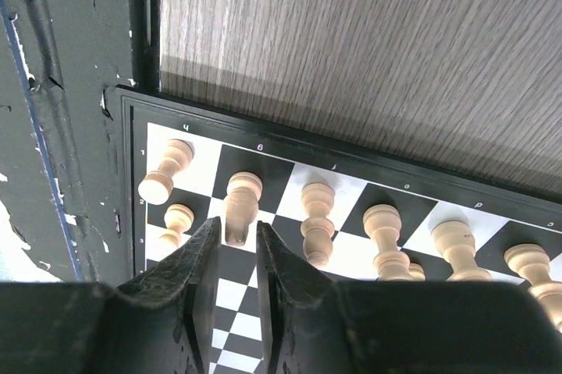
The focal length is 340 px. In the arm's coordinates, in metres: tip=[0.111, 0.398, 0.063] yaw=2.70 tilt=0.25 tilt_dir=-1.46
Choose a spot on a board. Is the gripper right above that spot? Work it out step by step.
Board: at (293, 157)
Where the gripper would land: (236, 225)
Gap right in the image ≈ 0.023 m
Gap up in the image ≈ 0.020 m
Image right, in the arm's axes = (cos(yaw), sin(yaw)) = (cos(2.70), sin(2.70)) = (-0.904, 0.427)
Image up, in the arm's axes = (-sin(yaw), cos(yaw)) = (-0.427, -0.904)
Move = gap right × image right + gap up × image up = 0.023 × (-0.904, 0.427) + 0.020 × (-0.427, -0.904) = (-0.029, -0.008) m
New position = tip + move = (0.111, 0.398) + (-0.029, -0.008) = (0.082, 0.390) m
Length of the move = √((-0.029)² + (-0.008)²) = 0.030 m
Lined up (within 0.02 m)? 0.030 ≥ 0.02, so no
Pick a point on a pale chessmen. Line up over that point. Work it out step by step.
Pale chessmen: at (154, 188)
Where the gripper would land: (236, 225)
Gap right in the image ≈ -0.034 m
Gap up in the image ≈ 0.018 m
Image right, in the arm's axes = (cos(yaw), sin(yaw)) = (cos(2.70), sin(2.70)) = (-0.904, 0.427)
Image up, in the arm's axes = (-sin(yaw), cos(yaw)) = (-0.427, -0.904)
Move = gap right × image right + gap up × image up = -0.034 × (-0.904, 0.427) + 0.018 × (-0.427, -0.904) = (0.023, -0.031) m
New position = tip + move = (0.111, 0.398) + (0.023, -0.031) = (0.134, 0.367) m
Length of the move = √(0.023² + (-0.031)²) = 0.039 m
Already lined up (within 0.02 m)? 0.039 ≥ 0.02, so no
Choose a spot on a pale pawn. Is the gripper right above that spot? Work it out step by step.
Pale pawn: at (318, 195)
Where the gripper would land: (236, 225)
Gap right in the image ≈ 0.036 m
Gap up in the image ≈ 0.004 m
Image right, in the arm's axes = (cos(yaw), sin(yaw)) = (cos(2.70), sin(2.70)) = (-0.904, 0.427)
Image up, in the arm's axes = (-sin(yaw), cos(yaw)) = (-0.427, -0.904)
Move = gap right × image right + gap up × image up = 0.036 × (-0.904, 0.427) + 0.004 × (-0.427, -0.904) = (-0.034, 0.012) m
New position = tip + move = (0.111, 0.398) + (-0.034, 0.012) = (0.077, 0.410) m
Length of the move = √((-0.034)² + 0.012²) = 0.036 m
Lined up (within 0.02 m)? 0.036 ≥ 0.02, so no
